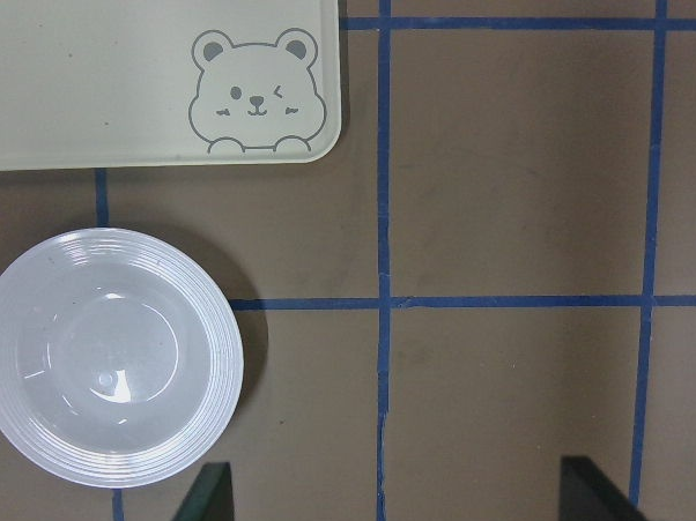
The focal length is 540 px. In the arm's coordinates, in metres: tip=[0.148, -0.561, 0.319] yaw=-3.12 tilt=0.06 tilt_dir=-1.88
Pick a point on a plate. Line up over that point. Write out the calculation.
Plate: pixel (108, 372)
Going straight down, the gripper lands at: (360, 323)
Offset right in the image ≈ -0.225 m
Offset up in the image ≈ -0.036 m
Image right, in the arm's axes = (cos(yaw), sin(yaw)) = (cos(-3.12), sin(-3.12)) = (-1.000, -0.022)
Image up, in the arm's axes = (-sin(yaw), cos(yaw)) = (0.022, -1.000)
Move = offset right × image right + offset up × image up = -0.225 × (-1.000, -0.022) + (-0.036) × (0.022, -1.000) = (0.224, 0.041) m
Goal = tip + move = (0.148, -0.561) + (0.224, 0.041) = (0.372, -0.520) m
Length of the move = √(0.224² + 0.041²) = 0.228 m
Lined up before moving (within 0.02 m)? 0.228 ≥ 0.02, so no
